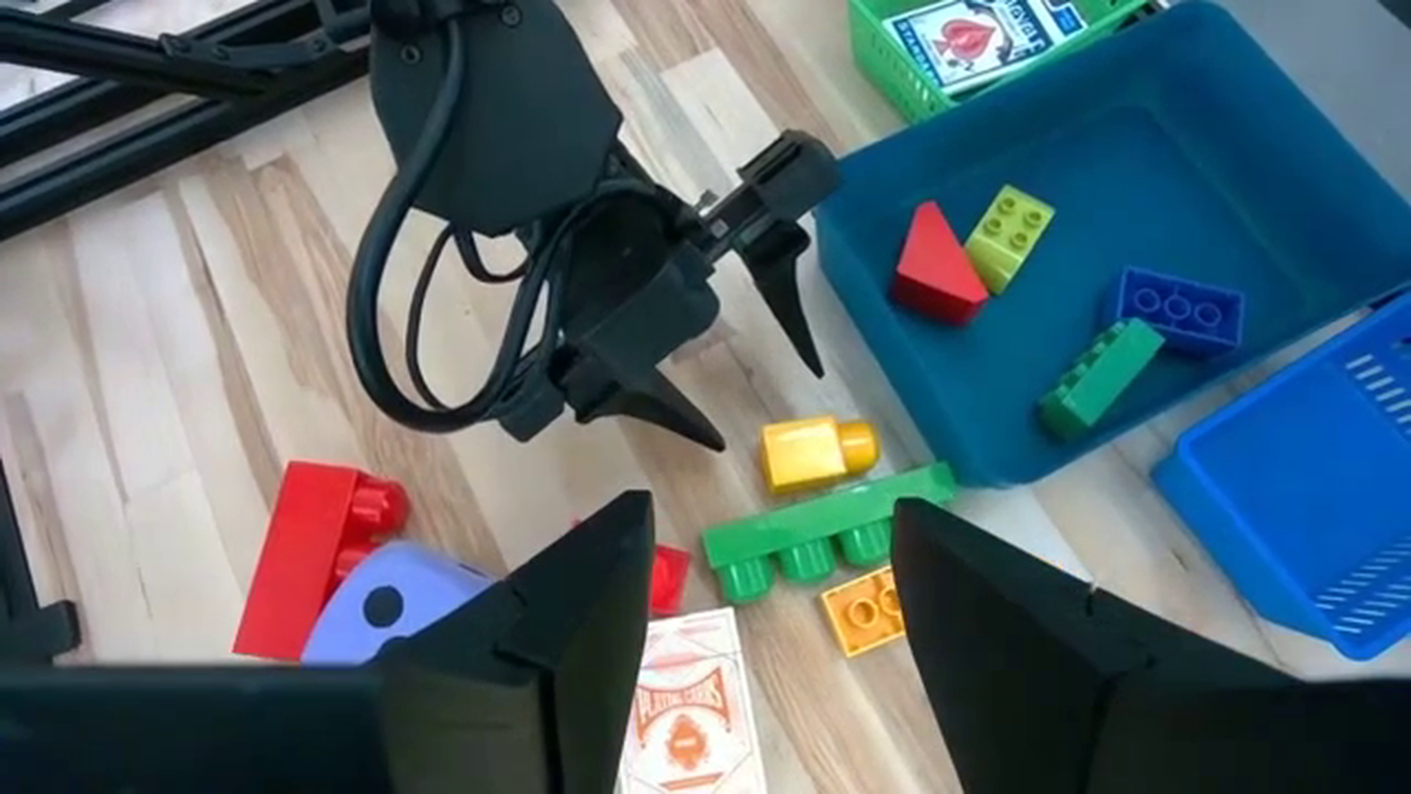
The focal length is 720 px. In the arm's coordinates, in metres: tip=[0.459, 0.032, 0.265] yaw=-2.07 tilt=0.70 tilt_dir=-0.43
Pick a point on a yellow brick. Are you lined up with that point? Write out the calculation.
Yellow brick: pixel (816, 451)
Going straight down, the gripper lands at: (756, 612)
Offset right in the image ≈ 0.031 m
Offset up in the image ≈ 0.076 m
Image right, in the arm's axes = (cos(yaw), sin(yaw)) = (cos(-2.07), sin(-2.07)) = (-0.479, -0.878)
Image up, in the arm's axes = (-sin(yaw), cos(yaw)) = (0.878, -0.479)
Move = offset right × image right + offset up × image up = 0.031 × (-0.479, -0.878) + 0.076 × (0.878, -0.479) = (0.052, -0.064) m
Goal = tip + move = (0.459, 0.032) + (0.052, -0.064) = (0.511, -0.032) m
Distance to move = √(0.052² + (-0.064)²) = 0.082 m
Lined up (within 0.02 m)? 0.082 ≥ 0.02, so no
